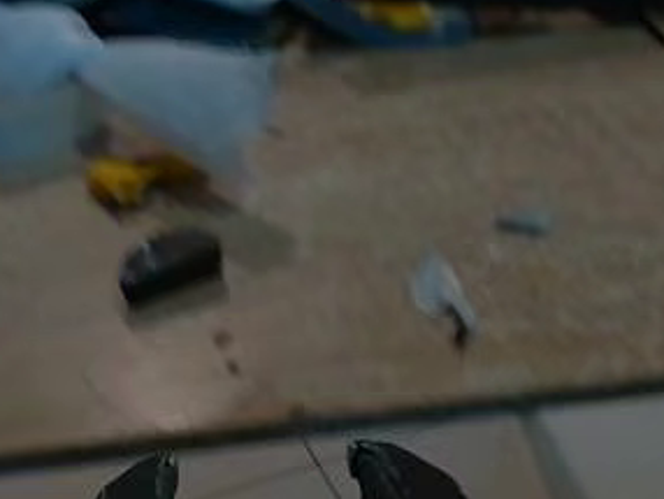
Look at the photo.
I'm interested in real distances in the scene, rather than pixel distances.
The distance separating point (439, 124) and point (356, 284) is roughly 9.6 cm.
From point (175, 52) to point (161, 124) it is 2.4 cm.
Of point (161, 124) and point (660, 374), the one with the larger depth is point (161, 124).
